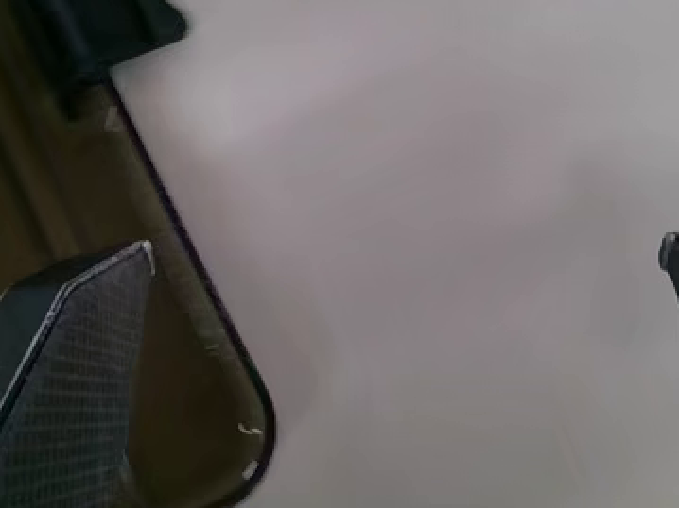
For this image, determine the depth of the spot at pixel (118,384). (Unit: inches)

3.5 in.

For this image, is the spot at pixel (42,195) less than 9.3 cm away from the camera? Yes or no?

No.

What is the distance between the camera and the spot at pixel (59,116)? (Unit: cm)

15.6 cm.

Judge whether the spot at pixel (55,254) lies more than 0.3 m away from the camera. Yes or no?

No.

